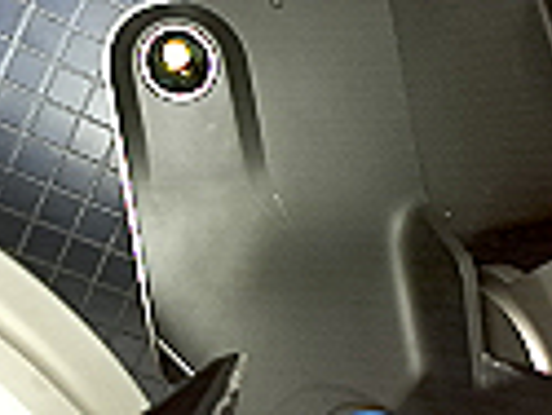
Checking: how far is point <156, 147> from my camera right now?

11.6 in

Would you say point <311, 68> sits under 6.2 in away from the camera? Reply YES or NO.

NO

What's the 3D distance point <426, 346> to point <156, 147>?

10.1 in

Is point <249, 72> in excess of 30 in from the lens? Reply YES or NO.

NO

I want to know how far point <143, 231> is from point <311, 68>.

7.1 in

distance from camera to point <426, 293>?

11.8 in

